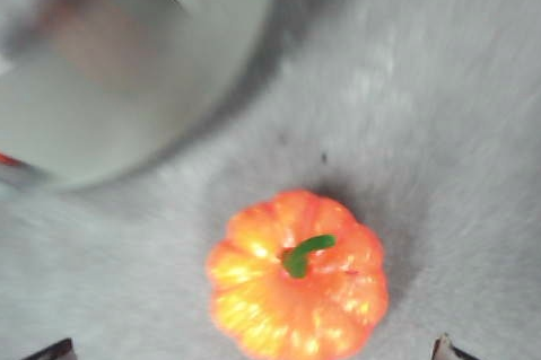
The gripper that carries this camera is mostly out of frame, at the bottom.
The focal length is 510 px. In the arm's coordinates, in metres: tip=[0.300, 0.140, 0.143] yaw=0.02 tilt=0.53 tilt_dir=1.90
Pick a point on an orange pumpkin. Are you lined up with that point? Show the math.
Orange pumpkin: at (296, 270)
Spot straight below the gripper: (288, 341)
Error right in the picture ~ 0.004 m
Error up in the picture ~ 0.030 m
Picture right, in the arm's axes = (cos(yaw), sin(yaw)) = (cos(0.02), sin(0.02)) = (1.000, 0.020)
Picture up, in the arm's axes = (-sin(yaw), cos(yaw)) = (-0.020, 1.000)
Move = error right * picture right + error up * picture up = 0.004 * (1.000, 0.020) + 0.030 * (-0.020, 1.000) = (0.003, 0.030) m
New position = tip + move = (0.300, 0.140) + (0.003, 0.030) = (0.303, 0.170) m
Length of the move = sqrt(0.003**2 + 0.030**2) = 0.030 m
Lined up (within 0.02 m)? 0.030 >= 0.02, so no
